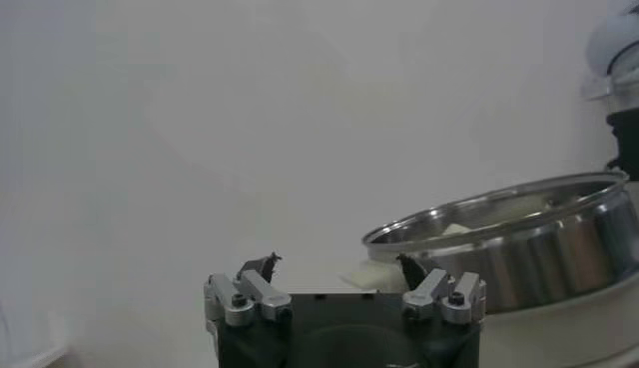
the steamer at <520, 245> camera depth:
0.256m.
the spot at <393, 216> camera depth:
0.776m.
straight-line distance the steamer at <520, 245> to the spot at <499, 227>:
0.020m.
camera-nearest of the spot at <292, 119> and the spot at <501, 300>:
The spot at <501, 300>.
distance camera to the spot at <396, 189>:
0.784m.
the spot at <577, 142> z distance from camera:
0.911m.
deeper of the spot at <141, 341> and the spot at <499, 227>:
The spot at <141, 341>.
